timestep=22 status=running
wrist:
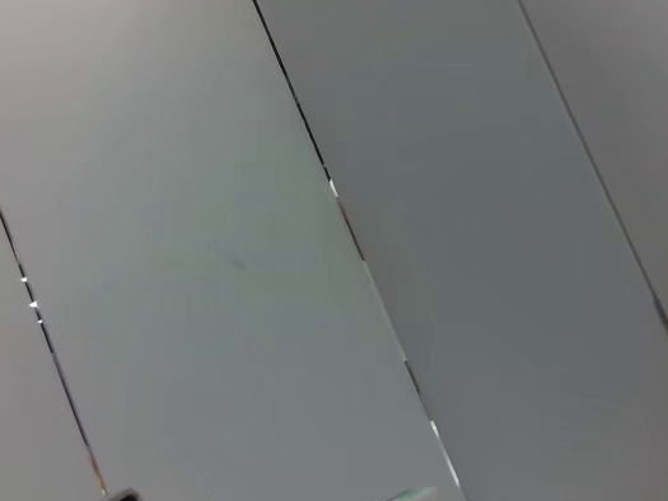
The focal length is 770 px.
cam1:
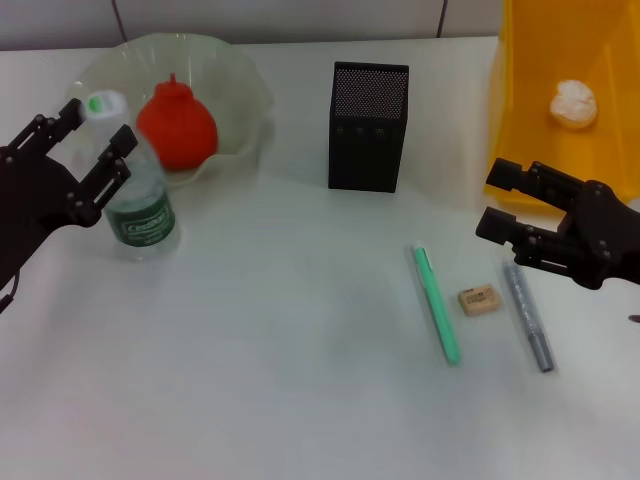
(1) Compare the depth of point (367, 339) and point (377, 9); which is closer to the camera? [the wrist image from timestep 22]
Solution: point (377, 9)
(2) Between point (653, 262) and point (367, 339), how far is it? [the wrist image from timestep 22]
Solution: approximately 422 millimeters
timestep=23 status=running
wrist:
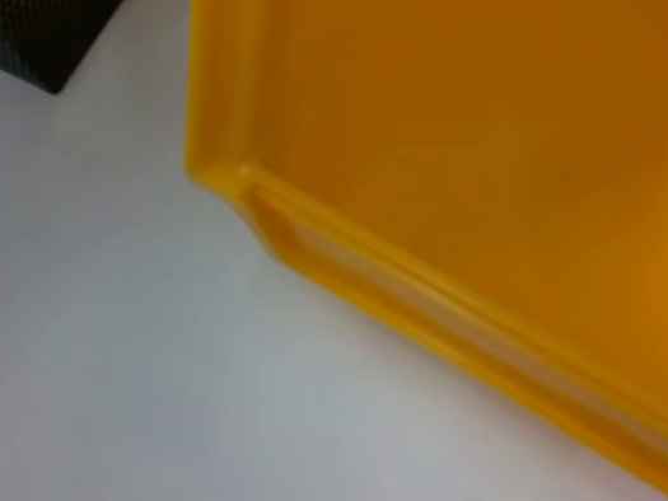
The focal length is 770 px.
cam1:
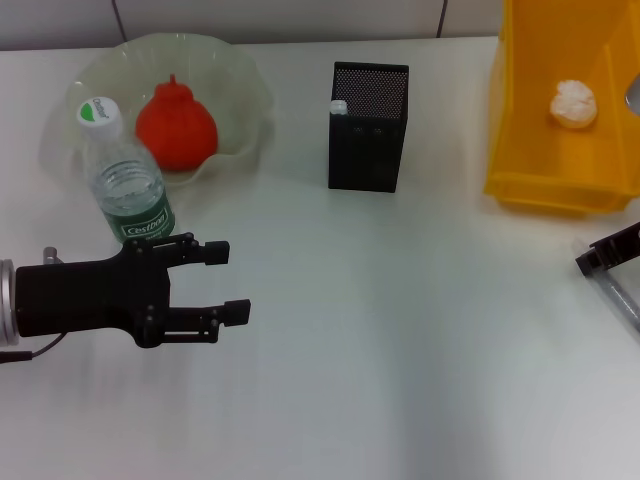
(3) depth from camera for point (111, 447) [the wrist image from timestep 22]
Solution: approximately 855 millimeters
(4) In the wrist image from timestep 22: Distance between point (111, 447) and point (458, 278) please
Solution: approximately 433 millimeters
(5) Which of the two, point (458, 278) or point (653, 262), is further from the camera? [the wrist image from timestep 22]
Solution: point (458, 278)
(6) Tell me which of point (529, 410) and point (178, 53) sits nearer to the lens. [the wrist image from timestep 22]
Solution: point (529, 410)
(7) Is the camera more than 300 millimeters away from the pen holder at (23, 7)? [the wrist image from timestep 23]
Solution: no
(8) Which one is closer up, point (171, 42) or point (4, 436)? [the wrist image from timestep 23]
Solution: point (4, 436)
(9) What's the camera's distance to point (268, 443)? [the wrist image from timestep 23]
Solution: approximately 202 millimeters
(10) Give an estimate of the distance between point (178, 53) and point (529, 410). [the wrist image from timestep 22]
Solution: approximately 610 millimeters
